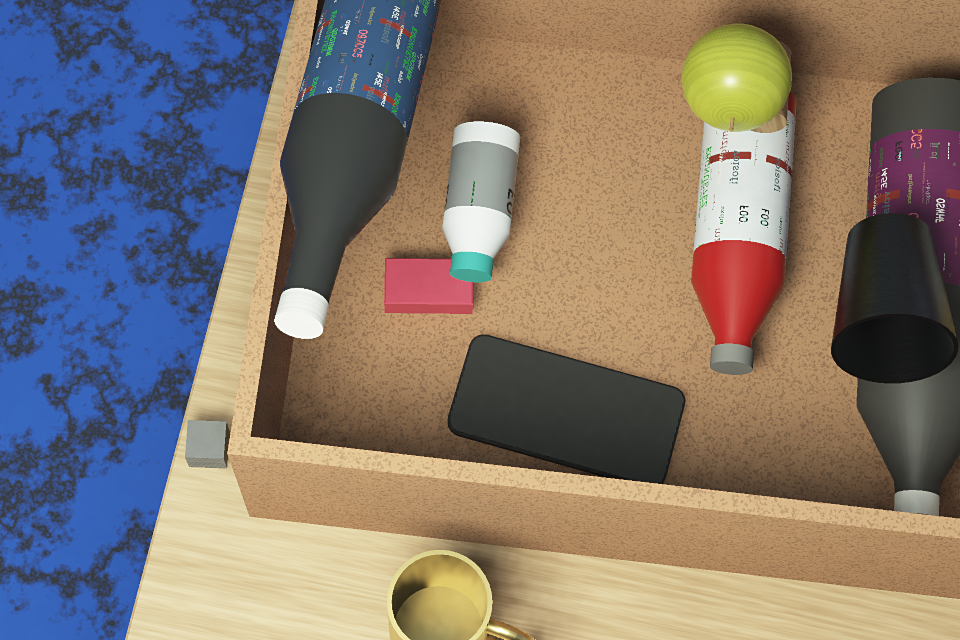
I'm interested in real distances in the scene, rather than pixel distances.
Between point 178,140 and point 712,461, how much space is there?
1.257 meters

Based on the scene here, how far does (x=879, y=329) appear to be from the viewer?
4.467ft

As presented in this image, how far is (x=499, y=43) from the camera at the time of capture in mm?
1519

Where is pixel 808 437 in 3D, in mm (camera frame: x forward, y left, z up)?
(1426, -234, -84)

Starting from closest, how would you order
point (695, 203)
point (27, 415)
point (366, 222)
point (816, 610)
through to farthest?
point (366, 222) < point (816, 610) < point (695, 203) < point (27, 415)

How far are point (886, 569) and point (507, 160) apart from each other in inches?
15.21

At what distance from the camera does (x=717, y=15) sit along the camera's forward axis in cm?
144.6

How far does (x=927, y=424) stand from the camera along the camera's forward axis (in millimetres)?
1352

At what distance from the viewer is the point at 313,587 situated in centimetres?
138.4

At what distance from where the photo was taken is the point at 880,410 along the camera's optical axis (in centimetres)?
136.6

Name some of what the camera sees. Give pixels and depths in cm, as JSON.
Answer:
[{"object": "phone", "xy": [566, 411], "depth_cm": 141.9}, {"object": "bottle", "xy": [741, 235], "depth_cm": 140.3}]

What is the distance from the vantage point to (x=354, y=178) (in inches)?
49.00

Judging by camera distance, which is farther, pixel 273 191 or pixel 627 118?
pixel 627 118

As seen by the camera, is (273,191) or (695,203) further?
(695,203)

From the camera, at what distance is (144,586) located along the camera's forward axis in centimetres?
138.1

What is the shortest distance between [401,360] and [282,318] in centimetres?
23.3

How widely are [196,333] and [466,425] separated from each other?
1.066m

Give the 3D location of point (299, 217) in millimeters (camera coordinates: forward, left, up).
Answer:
(1245, 112, 64)
